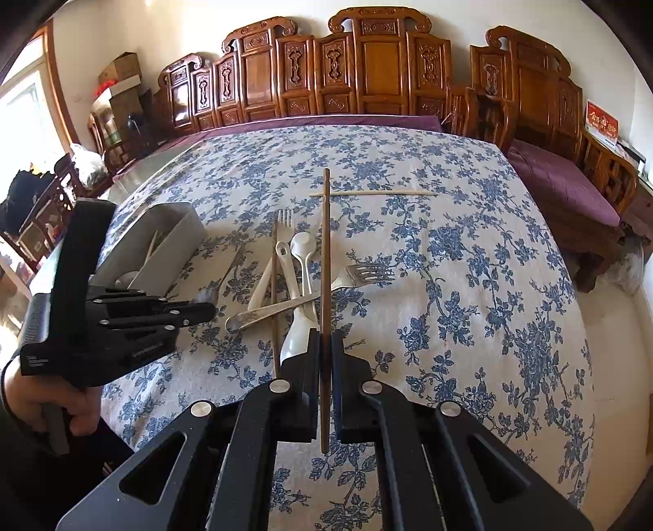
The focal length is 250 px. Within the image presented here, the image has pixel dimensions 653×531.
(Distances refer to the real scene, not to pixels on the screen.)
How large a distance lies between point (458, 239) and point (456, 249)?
0.065 feet

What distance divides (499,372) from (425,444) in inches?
6.74

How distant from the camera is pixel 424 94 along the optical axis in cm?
92.6

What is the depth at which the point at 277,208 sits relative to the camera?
1.209 ft

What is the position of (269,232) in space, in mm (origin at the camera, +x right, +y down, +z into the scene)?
(-75, -59, 333)

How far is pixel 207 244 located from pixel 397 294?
0.27m

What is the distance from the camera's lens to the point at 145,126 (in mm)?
1327

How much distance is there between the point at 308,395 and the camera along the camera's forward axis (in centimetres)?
7.8

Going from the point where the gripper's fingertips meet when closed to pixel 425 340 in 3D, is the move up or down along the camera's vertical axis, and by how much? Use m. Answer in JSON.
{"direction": "down", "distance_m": 0.022}

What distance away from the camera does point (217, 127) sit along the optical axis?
1385 millimetres

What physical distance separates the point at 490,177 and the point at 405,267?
12.75 inches

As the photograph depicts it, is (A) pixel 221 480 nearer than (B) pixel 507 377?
Yes

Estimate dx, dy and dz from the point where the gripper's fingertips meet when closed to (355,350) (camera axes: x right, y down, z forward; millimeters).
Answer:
(26, 29, 85)

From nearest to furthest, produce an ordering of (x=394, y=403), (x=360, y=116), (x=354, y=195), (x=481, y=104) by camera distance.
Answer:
(x=394, y=403)
(x=354, y=195)
(x=481, y=104)
(x=360, y=116)

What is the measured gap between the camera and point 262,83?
112.6 centimetres

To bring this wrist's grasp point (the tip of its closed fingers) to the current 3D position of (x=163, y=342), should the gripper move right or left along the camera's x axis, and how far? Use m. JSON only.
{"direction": "left", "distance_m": 0.110}

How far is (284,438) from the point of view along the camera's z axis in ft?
0.22

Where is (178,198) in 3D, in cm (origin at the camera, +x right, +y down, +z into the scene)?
(-31.8, -16.8, 46.3)

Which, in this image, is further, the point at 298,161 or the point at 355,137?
the point at 355,137

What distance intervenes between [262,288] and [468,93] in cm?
76.9

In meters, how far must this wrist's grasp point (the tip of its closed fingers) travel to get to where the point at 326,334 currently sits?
0.01

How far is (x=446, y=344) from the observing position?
0.20 metres

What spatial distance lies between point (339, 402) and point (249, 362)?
16.4 cm

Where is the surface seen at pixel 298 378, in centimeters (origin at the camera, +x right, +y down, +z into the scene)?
(-1.0, 3.8, 8.7)

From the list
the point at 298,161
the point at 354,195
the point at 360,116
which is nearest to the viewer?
the point at 354,195

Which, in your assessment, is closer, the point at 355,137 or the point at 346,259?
the point at 346,259

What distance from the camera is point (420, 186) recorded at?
0.37 m
